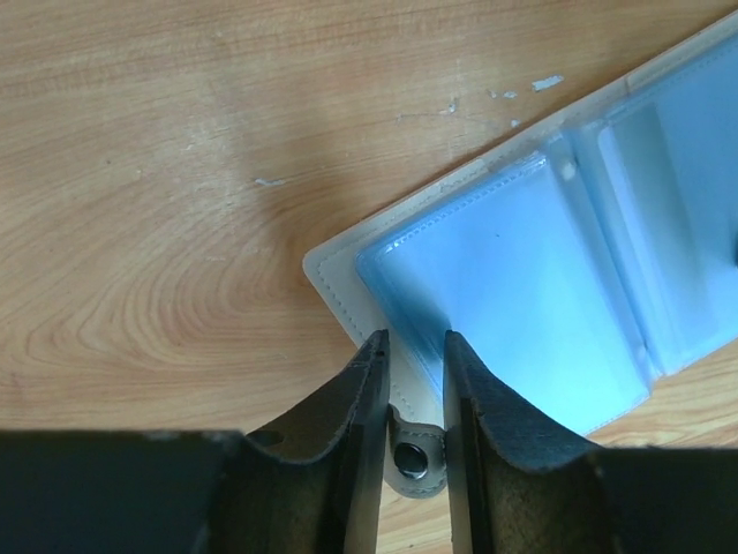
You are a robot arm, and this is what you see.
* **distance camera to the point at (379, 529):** 18.4 cm
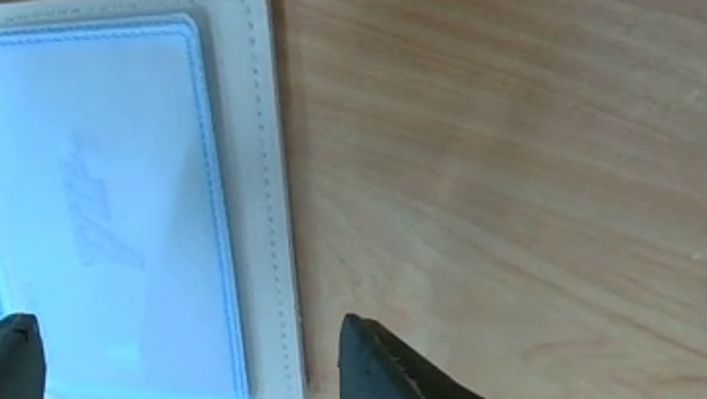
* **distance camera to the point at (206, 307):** 18.9 cm
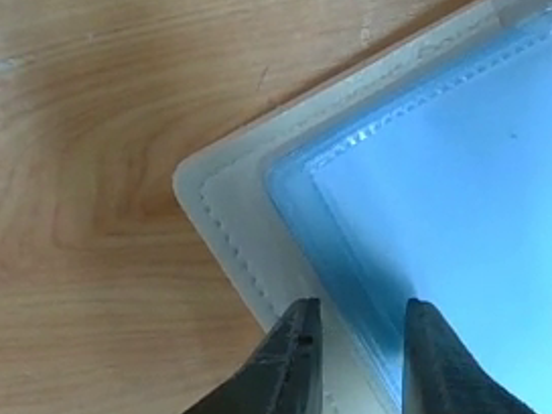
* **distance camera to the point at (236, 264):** 14.8 cm
